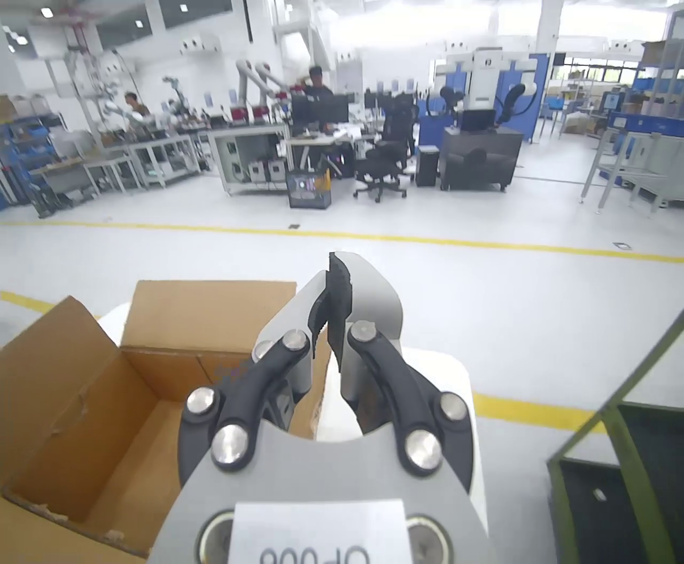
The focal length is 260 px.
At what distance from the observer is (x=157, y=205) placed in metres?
3.60

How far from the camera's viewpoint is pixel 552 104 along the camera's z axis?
5096mm

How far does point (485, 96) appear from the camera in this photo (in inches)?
124.15

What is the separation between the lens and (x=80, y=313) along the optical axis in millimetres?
383

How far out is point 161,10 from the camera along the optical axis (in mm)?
4714

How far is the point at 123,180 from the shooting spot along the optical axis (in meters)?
4.33

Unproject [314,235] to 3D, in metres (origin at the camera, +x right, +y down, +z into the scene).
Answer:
(-0.190, -0.370, 2.479)

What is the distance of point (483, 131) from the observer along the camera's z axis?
3121mm

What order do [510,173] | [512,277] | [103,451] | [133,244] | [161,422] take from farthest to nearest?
[510,173] > [133,244] > [512,277] > [161,422] > [103,451]

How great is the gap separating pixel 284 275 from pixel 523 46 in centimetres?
669.3

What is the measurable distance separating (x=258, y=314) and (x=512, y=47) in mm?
7228

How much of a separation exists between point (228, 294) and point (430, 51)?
264.55 inches

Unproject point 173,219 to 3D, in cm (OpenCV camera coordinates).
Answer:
(-195.1, -66.6, 307.6)

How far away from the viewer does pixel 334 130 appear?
3.49 meters

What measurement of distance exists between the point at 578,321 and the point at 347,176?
3447 millimetres

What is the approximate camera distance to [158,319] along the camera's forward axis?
40.3cm

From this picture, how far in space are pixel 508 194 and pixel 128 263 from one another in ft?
13.95

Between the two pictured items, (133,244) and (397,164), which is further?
(397,164)

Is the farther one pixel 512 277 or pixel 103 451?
pixel 512 277

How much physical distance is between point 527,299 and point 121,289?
113.92 inches

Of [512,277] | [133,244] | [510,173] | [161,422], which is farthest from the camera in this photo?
[510,173]

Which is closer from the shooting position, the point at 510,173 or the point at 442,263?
the point at 442,263

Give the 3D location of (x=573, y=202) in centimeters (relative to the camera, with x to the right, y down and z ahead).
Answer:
(284.2, -84.2, 280.9)
